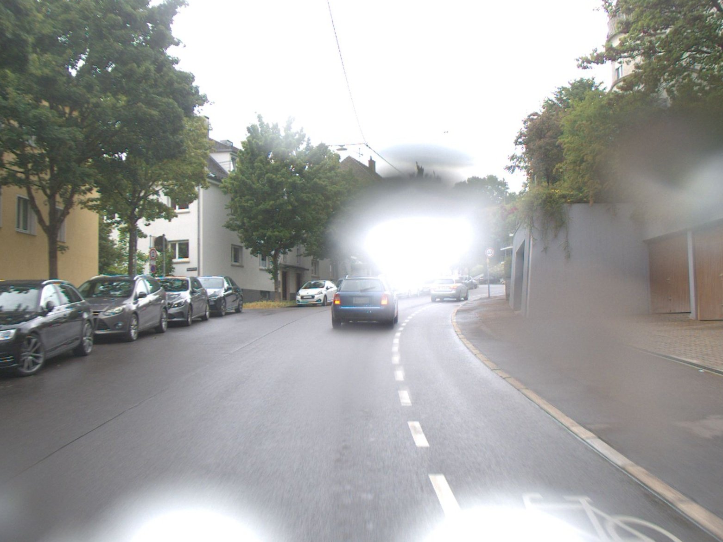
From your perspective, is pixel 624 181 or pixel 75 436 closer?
pixel 75 436

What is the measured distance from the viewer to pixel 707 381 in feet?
31.3

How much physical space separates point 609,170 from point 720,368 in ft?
42.3

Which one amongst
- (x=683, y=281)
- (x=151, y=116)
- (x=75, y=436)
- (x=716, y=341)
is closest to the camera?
(x=75, y=436)

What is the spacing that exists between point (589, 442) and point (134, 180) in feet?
61.6

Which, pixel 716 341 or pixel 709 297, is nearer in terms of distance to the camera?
pixel 716 341

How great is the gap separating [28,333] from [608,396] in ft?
27.7

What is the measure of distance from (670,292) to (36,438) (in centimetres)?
1958

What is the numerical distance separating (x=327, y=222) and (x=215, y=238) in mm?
9845

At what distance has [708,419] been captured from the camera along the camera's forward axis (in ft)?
24.5

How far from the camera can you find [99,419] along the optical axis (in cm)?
754

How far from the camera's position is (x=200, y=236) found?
43.2m

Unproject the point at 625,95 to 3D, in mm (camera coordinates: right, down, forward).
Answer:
(7886, -5012, 22563)

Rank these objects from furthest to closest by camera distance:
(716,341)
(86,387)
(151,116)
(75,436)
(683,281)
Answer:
(683,281) > (151,116) > (716,341) > (86,387) > (75,436)

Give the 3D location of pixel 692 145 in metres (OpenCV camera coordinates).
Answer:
(11.25, -4.08, 25.75)

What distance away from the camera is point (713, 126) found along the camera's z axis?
2373 cm

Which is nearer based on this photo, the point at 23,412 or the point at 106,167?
the point at 23,412

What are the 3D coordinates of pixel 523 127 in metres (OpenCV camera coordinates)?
(6.45, -5.48, 30.11)

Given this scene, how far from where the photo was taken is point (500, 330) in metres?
19.1

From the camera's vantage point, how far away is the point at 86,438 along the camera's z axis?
21.8 ft

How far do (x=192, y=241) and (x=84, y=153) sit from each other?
2496cm

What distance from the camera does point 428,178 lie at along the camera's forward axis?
75924mm

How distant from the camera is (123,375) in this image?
440 inches
